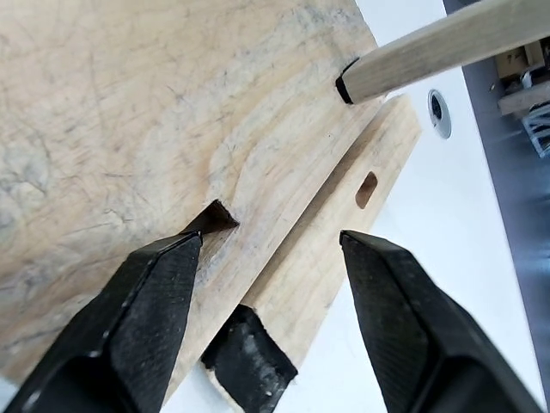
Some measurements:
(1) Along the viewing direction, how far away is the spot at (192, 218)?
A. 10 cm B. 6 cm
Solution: A
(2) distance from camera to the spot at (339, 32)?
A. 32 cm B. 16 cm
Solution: B
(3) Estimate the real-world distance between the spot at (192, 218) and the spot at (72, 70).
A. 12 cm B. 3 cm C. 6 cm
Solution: C
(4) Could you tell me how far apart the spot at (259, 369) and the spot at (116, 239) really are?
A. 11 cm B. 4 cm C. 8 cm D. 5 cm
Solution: C
